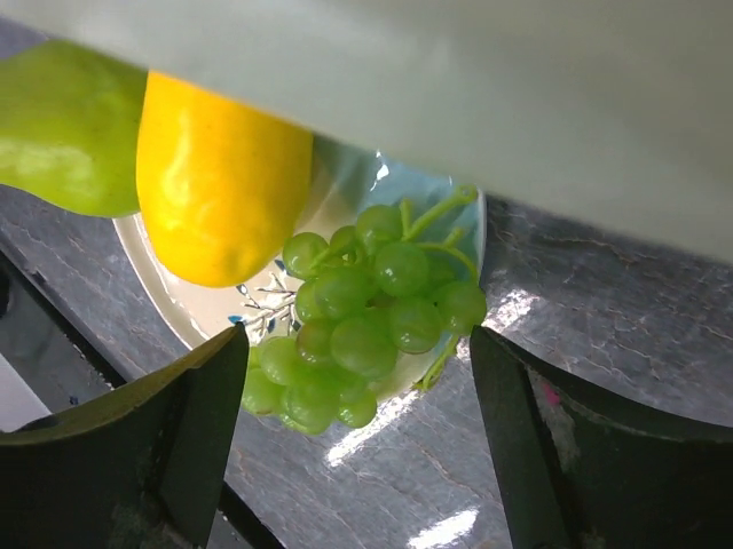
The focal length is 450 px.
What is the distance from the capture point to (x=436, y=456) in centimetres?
21.9

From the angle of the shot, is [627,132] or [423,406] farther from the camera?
[423,406]

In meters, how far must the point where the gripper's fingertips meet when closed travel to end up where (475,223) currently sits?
0.057

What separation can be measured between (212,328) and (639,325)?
0.208m

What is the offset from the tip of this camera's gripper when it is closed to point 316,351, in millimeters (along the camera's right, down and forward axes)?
(-15, 6, 6)

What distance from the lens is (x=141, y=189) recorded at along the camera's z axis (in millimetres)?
153

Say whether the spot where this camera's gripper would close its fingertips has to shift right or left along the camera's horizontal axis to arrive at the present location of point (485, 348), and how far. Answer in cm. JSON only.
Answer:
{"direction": "right", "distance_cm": 3.7}

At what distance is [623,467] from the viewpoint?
0.062 m

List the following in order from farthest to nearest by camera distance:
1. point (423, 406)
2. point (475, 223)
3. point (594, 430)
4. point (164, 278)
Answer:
point (164, 278)
point (423, 406)
point (475, 223)
point (594, 430)

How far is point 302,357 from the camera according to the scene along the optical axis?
16.0cm

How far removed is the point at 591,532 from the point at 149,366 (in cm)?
31.1

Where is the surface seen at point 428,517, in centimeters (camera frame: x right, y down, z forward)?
(3.4, 12.9, 23.6)

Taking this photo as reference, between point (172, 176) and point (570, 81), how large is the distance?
0.411ft

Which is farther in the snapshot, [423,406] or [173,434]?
[423,406]

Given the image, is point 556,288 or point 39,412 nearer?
point 556,288

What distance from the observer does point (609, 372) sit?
164mm

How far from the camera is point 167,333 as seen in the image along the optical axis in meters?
0.291

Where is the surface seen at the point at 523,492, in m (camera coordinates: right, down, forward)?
(0.036, 0.049, 0.100)

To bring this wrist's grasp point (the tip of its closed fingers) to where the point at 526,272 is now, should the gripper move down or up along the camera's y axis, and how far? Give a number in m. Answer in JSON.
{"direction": "up", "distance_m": 0.022}

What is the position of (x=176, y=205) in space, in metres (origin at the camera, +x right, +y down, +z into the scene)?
(-0.062, -0.023, 0.146)

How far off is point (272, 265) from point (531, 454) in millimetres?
149

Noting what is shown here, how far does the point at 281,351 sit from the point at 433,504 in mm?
128

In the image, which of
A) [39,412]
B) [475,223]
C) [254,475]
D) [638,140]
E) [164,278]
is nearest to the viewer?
[638,140]

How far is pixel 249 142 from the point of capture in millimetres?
139

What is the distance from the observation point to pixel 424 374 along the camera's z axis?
0.191 metres

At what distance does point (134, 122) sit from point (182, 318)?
0.126 metres

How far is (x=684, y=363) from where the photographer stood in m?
0.151
